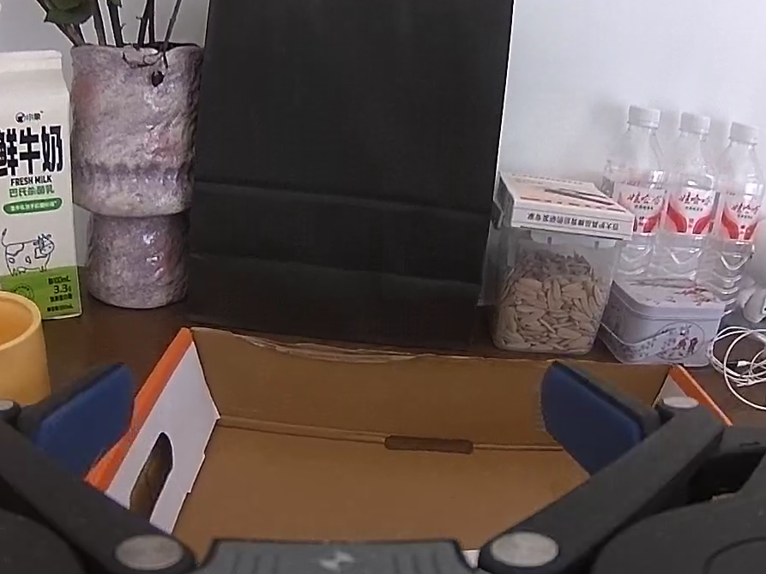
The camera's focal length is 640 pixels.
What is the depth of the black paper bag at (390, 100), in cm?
52.9
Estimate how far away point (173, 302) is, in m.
0.588
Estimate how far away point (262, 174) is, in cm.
53.5
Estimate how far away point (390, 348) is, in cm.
54.9
